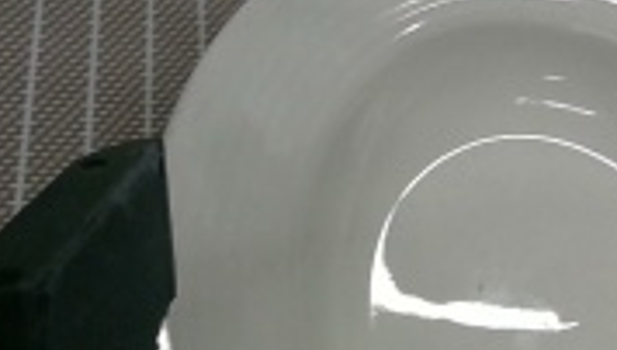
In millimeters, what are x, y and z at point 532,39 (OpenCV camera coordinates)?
(59, -36, 192)

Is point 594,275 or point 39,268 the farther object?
point 594,275

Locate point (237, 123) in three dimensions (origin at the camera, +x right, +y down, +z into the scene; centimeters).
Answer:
(-1.3, -1.0, 14.4)

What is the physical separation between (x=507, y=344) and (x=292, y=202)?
0.210ft

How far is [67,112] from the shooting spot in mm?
172

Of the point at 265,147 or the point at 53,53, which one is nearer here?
the point at 265,147

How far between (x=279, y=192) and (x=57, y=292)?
0.082m

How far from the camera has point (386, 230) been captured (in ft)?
0.554

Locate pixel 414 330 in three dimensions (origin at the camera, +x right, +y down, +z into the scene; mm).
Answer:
(23, 33, 163)

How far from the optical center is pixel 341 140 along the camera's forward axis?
16.1cm

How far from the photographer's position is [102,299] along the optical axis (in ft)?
0.239

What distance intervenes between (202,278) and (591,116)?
0.407ft

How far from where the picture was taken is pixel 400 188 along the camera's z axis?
174mm

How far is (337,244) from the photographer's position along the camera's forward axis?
6.19 inches

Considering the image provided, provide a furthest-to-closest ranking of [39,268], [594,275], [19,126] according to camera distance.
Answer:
[594,275] → [19,126] → [39,268]

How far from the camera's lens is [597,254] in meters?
0.190

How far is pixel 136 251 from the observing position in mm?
80

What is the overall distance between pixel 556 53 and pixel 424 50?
4.3 centimetres

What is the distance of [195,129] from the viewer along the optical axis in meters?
0.139

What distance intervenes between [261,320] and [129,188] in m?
0.059

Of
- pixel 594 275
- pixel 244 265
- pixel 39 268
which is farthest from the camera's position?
pixel 594 275

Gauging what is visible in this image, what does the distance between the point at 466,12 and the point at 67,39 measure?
0.313 ft
